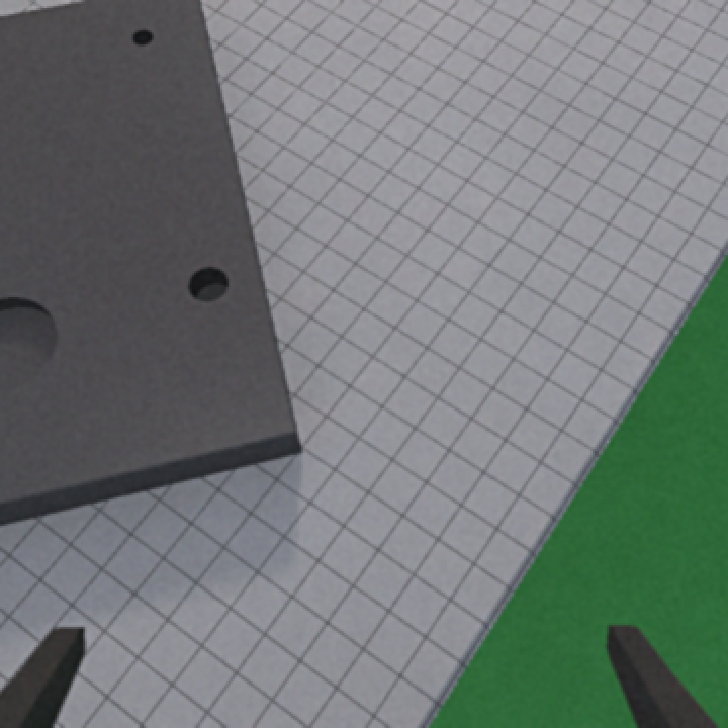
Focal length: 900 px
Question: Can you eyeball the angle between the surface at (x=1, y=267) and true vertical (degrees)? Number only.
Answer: 90

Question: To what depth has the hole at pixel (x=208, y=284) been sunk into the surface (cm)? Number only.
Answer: 1

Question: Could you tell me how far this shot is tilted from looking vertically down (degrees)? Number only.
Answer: 25

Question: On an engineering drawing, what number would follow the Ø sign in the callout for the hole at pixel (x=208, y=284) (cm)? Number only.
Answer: 1

